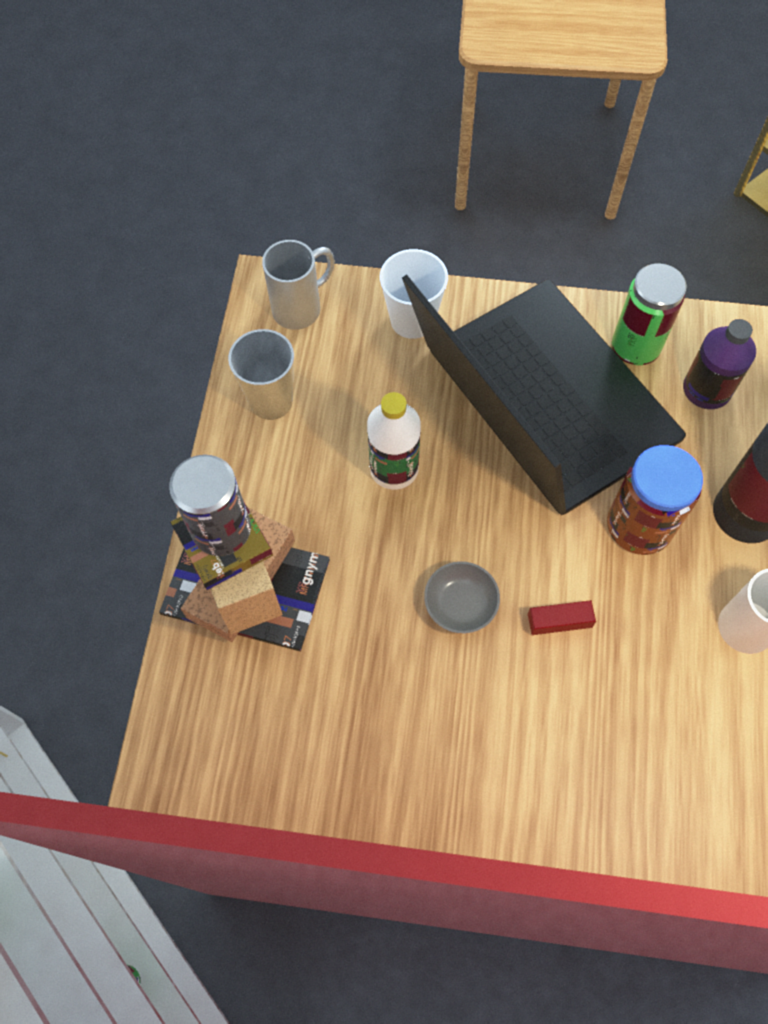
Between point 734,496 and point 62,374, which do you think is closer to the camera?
point 734,496

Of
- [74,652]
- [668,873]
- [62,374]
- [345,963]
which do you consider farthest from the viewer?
[62,374]

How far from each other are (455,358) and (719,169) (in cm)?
167.1

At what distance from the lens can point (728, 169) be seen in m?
2.521

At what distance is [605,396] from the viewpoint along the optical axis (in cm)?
133.0

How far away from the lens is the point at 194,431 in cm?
222.6

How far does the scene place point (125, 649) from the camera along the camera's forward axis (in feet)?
6.620

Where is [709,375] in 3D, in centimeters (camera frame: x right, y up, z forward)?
(42.4, 17.8, 126.9)

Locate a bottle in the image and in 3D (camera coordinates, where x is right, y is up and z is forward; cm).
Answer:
(720,365), at (43.0, 18.7, 124.3)

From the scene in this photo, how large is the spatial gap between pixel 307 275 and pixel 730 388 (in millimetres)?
580

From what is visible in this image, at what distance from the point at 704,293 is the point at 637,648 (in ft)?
4.715

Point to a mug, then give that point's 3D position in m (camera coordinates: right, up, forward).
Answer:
(298, 294), at (-0.116, 0.296, 1.323)

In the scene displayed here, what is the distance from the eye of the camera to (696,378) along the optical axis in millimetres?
1297

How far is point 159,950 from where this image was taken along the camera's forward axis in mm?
1768

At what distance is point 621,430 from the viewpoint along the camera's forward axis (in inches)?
51.49

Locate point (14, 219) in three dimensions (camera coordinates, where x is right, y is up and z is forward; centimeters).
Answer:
(-94.3, 74.6, 248.5)

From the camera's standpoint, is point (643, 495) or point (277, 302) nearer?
point (643, 495)

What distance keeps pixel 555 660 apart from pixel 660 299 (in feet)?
1.557

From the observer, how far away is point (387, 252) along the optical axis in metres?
2.427
